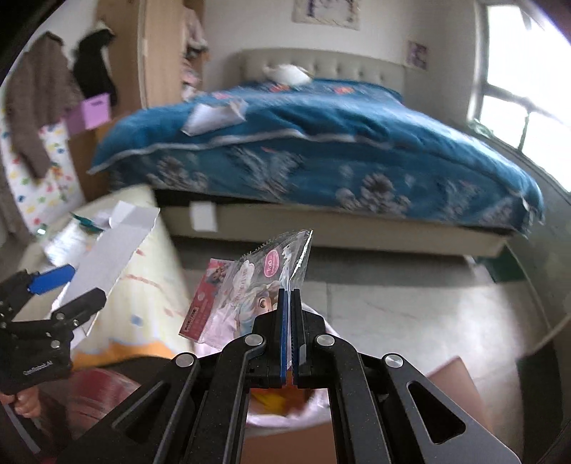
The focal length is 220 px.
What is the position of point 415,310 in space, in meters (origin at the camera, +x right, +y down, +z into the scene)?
(0.480, 0.257, 0.704)

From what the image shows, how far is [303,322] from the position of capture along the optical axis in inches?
3.72

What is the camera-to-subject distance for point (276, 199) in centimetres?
60.4

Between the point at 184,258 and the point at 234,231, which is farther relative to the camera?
the point at 184,258

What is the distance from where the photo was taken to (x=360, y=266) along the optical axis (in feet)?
2.85

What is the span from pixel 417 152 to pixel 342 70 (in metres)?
2.00

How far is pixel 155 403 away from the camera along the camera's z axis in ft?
0.15

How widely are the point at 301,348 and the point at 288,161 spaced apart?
506 mm

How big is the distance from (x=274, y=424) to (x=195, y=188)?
24.07 inches

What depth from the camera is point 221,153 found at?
0.51m

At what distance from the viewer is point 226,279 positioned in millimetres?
187

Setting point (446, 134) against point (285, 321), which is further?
point (446, 134)

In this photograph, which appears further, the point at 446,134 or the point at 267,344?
the point at 446,134

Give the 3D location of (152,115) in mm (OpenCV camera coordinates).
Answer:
(-417, -389, 497)

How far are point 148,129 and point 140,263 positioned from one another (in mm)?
397

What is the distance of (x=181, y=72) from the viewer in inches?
55.54

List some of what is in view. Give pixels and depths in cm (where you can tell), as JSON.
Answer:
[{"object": "cardboard", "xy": [114, 250], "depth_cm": 15.6}, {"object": "clear plastic wrapper", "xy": [249, 286]}, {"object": "pale bag", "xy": [285, 410]}]

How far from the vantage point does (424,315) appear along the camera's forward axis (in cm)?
68.4
